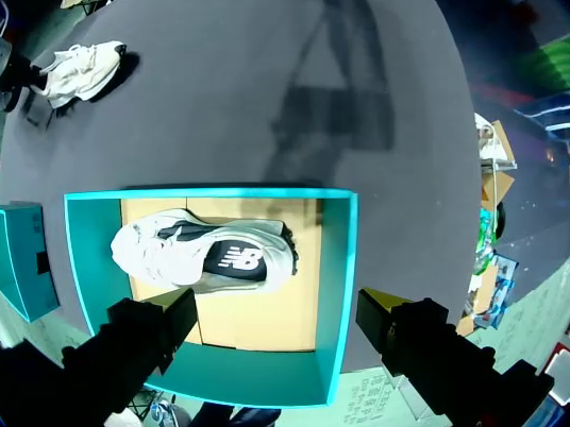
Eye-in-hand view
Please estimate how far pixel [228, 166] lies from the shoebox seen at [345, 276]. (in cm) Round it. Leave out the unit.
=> 23
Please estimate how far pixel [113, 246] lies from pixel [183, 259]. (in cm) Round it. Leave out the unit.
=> 16
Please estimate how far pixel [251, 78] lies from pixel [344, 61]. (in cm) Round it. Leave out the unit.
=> 16
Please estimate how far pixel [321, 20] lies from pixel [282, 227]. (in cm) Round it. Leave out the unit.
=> 39
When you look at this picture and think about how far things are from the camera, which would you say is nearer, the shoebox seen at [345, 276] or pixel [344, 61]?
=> shoebox seen at [345, 276]
